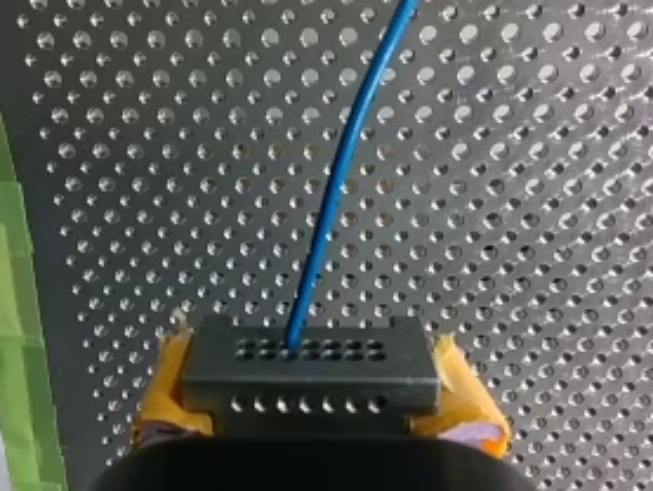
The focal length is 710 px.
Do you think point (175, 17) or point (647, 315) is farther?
point (647, 315)

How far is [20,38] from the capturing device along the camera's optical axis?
375mm

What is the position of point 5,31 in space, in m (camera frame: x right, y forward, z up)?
(-0.170, 0.373, 0.113)

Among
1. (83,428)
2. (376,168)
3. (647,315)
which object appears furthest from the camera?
(83,428)

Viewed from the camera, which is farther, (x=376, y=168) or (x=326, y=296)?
(x=326, y=296)

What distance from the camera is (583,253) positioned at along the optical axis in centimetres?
40.7

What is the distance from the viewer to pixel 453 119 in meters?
0.38

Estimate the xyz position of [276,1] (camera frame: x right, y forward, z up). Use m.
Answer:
(-0.025, 0.358, 0.122)

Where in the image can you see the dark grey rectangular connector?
[312, 367]

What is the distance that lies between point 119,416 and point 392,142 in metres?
0.27

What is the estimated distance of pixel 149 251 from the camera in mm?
425

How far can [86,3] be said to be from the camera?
36.5 cm

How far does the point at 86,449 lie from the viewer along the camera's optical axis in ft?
1.63

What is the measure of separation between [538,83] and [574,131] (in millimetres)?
32

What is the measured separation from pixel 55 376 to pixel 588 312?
1.123 ft

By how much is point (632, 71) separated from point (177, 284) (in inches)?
10.88

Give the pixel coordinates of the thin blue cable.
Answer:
[352,145]

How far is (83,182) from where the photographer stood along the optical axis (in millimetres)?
408

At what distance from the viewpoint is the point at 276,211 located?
407mm
